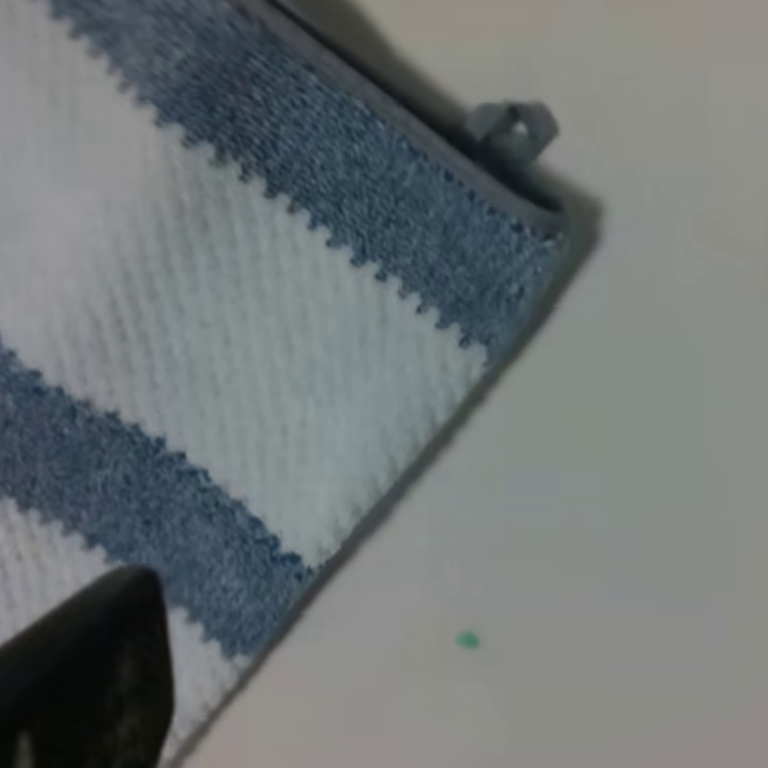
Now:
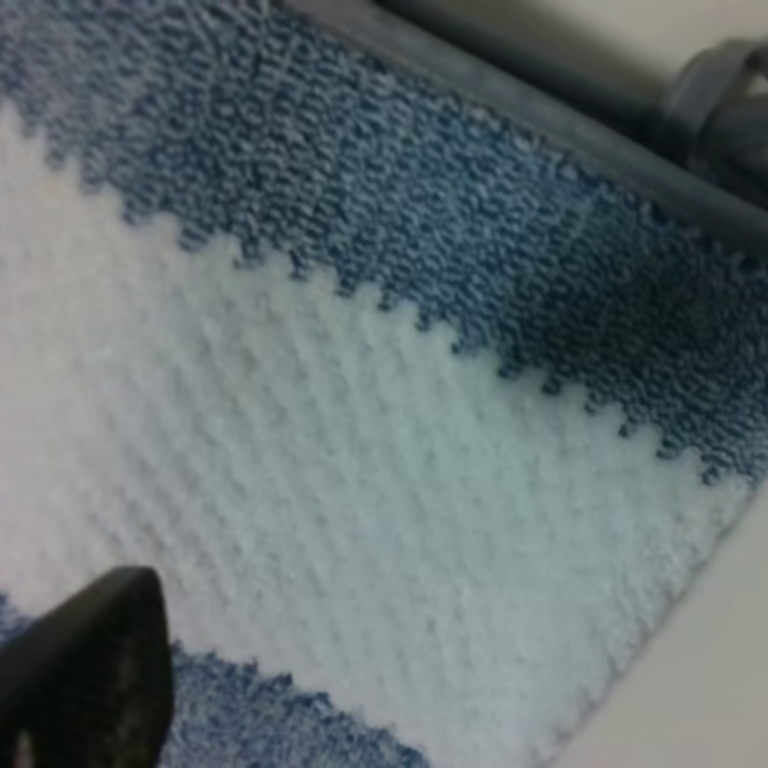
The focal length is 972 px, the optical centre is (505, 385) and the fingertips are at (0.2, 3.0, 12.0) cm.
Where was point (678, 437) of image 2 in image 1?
[449, 316]
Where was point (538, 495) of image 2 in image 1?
[363, 346]
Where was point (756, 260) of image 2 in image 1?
[495, 208]
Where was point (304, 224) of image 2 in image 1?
[253, 149]
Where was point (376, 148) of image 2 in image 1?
[302, 114]
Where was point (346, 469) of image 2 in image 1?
[249, 309]
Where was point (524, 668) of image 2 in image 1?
[339, 462]
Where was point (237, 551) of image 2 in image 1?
[170, 351]
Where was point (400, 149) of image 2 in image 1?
[315, 117]
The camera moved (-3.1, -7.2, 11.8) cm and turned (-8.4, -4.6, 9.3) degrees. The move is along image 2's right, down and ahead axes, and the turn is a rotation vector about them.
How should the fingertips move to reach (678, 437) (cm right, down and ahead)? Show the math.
Same point in image 1: (449, 316)
Lens distortion: small
With the camera's turn undone = (449, 316) rotated by (8.4, 4.6, -9.3) degrees = (504, 175)
Parallax in y = 175 − 437 = -262 px
Pixels from centre = 175 − 385 = -210 px
Depth = (focal length × move down − pixels from centre × move ahead) / parallax = (972 × (-7.2) − (-210) × 11.8) / (-262) = (-6998.4 − (-2478)) / (-262) = -4520.4 / (-262) = 17.3 cm
Right of the camera = (x − centre x) × depth / focal length = (678 − 505) × 17.3 / 972 = 3.1 cm
Down from the camera = (y − centre y) × depth / focal length = (437 − 385) × 17.3 / 972 = 0.9 cm
From the fingertips = (right, down, depth) − fingertips = (3.1, 0.9, 17.3) − (0.2, 3.0, 12.0) = (2.9, -2.1, 5.3) cm
Would the fingertips close on that exact spot? no
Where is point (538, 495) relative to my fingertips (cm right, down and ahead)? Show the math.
Same point in image 1: (363, 346)
Lens distortion: small
With the camera's turn undone = (363, 346) rotated by (8.4, 4.6, -9.3) degrees = (424, 220)
Parallax in y = 220 − 495 = -275 px
Pixels from centre = 220 − 385 = -165 px
Depth = (focal length × move down − pixels from centre × move ahead) / parallax = (972 × (-7.2) − (-165) × 11.8) / (-275) = (-6998.4 − (-1947)) / (-275) = -5051.4 / (-275) = 18.4 cm
Right of the camera = (x − centre x) × depth / focal length = (538 − 505) × 18.4 / 972 = 0.6 cm
Down from the camera = (y − centre y) × depth / focal length = (495 − 385) × 18.4 / 972 = 2.1 cm
From the fingertips = (right, down, depth) − fingertips = (0.6, 2.1, 18.4) − (0.2, 3.0, 12.0) = (0.4, -0.9, 6.4) cm
Would the fingertips close on that exact spot? no
